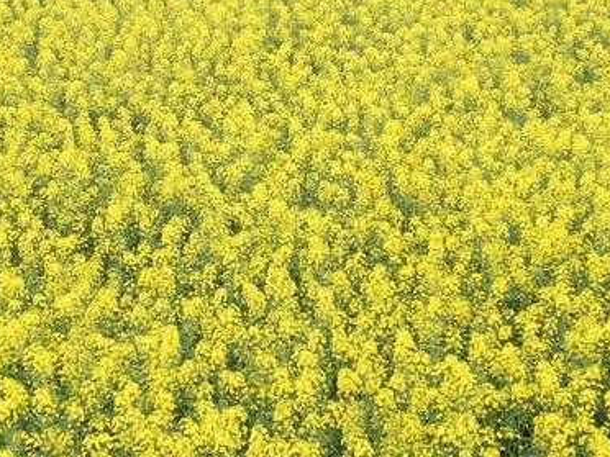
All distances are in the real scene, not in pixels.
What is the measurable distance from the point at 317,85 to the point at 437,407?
750 cm

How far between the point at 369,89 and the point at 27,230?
5.17m

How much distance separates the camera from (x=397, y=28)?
19.3 metres

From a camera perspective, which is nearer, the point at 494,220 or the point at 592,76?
the point at 494,220

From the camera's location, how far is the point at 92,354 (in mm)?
10698

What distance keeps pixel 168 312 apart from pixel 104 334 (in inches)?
22.5

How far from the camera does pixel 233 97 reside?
657 inches

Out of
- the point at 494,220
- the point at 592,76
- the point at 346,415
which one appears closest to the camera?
the point at 346,415

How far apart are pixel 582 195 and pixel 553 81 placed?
139 inches

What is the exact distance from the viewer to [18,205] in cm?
1364

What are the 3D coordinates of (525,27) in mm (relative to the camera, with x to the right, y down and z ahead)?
(3047, -2797, 19259)

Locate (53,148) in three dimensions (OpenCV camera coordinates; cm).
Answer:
(-285, -91, 1539)

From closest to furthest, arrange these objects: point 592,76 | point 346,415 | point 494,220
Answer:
point 346,415 < point 494,220 < point 592,76

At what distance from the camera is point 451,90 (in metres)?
17.2

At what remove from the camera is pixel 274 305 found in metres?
11.6

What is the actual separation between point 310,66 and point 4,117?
4.41 meters

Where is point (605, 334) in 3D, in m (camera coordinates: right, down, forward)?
(2.34, 0.83, 10.90)

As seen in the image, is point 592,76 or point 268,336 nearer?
point 268,336

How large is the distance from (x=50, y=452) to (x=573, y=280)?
513 centimetres

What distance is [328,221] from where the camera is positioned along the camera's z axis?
13.1 metres

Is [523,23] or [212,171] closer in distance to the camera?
[212,171]

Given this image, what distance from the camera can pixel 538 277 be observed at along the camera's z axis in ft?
40.5

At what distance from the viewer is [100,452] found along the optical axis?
949 centimetres
